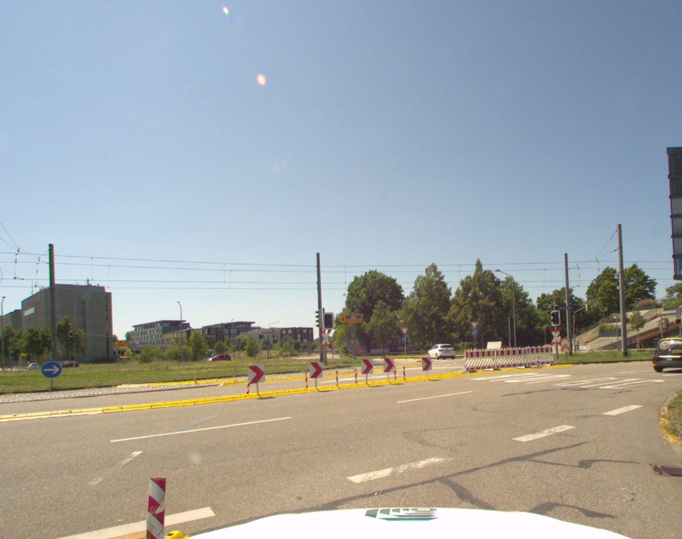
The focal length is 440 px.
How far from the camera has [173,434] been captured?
7602 millimetres

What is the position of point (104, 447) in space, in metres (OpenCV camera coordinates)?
(-3.59, 2.72, 6.94)

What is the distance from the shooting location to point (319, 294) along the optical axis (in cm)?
3524

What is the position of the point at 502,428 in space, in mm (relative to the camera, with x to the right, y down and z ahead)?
(2757, 2641, 6882)

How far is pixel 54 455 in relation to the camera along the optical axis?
21.2 feet

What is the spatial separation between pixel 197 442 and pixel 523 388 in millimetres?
9524

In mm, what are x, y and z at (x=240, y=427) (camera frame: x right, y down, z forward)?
(-1803, 2859, 7980)

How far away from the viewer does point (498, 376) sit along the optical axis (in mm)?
16820

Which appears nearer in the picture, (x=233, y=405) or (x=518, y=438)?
(x=518, y=438)

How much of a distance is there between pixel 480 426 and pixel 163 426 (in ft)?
19.5

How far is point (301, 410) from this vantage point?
9712 millimetres

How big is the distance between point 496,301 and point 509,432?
164ft

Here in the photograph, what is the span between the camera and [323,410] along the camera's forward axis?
31.6 feet

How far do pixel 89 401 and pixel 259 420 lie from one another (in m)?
7.24

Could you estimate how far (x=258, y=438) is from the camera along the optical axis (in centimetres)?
696

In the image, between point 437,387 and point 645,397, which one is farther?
point 437,387

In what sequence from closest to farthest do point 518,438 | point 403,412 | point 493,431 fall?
point 518,438 → point 493,431 → point 403,412

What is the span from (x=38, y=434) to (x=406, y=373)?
47.4ft

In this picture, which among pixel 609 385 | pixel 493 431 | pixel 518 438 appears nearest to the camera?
pixel 518 438

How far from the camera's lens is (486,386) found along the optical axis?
13.0m

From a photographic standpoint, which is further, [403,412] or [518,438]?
[403,412]

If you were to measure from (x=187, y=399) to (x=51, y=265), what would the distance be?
2444 centimetres

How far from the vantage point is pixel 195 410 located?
1019 cm
